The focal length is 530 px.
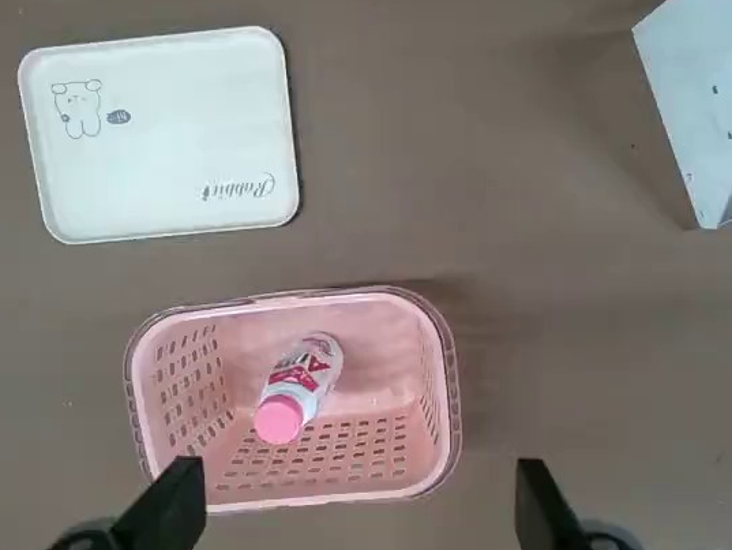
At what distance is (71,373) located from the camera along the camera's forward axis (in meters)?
0.671

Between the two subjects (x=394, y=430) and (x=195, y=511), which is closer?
(x=195, y=511)

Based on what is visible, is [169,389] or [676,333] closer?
[169,389]

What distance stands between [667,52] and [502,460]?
1.607ft

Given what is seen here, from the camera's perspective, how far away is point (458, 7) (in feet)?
1.931

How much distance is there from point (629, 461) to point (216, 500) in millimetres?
484

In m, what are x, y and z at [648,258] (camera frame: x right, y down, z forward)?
(0.329, -0.019, 0.600)

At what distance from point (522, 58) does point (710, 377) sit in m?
0.437

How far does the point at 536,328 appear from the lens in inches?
24.36

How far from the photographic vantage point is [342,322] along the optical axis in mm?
630

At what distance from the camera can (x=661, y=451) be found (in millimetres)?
622

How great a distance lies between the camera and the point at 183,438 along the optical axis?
54.2cm

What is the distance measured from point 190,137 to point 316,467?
39.7cm

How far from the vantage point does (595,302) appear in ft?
2.002

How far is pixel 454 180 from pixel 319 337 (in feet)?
0.781

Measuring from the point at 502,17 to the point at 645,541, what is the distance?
656 mm

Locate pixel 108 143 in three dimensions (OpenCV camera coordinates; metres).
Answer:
(-0.299, -0.152, 0.633)

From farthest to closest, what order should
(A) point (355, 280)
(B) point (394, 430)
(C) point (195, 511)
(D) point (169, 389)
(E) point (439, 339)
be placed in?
(A) point (355, 280)
(B) point (394, 430)
(D) point (169, 389)
(E) point (439, 339)
(C) point (195, 511)

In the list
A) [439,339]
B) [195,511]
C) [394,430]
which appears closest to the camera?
[195,511]

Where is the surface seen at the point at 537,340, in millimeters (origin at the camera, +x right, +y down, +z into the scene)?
(205, 78, 620)

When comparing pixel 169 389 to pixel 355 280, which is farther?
pixel 355 280

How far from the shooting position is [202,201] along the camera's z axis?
2.072ft

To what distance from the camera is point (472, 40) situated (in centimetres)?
59.1
